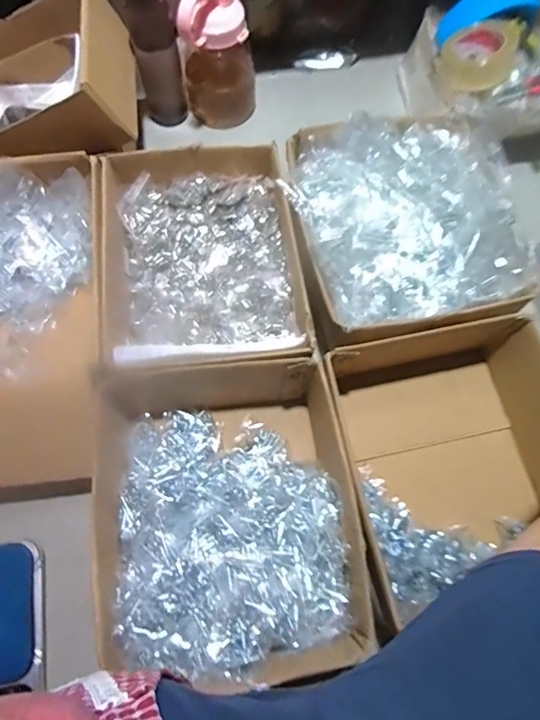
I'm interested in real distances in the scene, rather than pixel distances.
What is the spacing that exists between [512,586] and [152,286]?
0.56m

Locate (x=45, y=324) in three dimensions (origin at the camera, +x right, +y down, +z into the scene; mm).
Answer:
(-323, -51, 654)

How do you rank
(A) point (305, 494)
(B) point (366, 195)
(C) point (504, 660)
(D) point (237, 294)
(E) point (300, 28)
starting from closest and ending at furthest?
(C) point (504, 660), (A) point (305, 494), (B) point (366, 195), (D) point (237, 294), (E) point (300, 28)

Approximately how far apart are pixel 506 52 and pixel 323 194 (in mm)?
400

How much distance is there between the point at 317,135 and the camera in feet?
2.11

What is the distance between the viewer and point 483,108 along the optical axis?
743 mm

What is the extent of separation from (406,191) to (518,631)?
49.2 cm

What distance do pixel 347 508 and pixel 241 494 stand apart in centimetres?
13.4

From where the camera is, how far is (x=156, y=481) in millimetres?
535

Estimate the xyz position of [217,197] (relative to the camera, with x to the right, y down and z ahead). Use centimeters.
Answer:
(-7.7, -23.8, 66.4)

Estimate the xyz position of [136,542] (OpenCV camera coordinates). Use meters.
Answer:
(-0.147, 0.201, 0.499)

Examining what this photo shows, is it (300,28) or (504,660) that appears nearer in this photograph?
(504,660)

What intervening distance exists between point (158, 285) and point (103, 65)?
11.48 inches

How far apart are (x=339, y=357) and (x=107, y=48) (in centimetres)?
52.2

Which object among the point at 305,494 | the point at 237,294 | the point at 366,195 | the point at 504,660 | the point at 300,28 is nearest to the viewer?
the point at 504,660

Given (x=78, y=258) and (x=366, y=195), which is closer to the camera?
(x=366, y=195)

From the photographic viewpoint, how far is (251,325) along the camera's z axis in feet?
2.08

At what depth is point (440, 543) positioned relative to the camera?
1.661 ft

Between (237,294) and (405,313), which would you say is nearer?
(405,313)

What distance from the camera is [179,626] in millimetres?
459

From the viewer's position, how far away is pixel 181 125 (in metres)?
0.80

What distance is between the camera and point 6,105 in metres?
0.73

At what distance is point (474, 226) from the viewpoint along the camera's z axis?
1.878ft
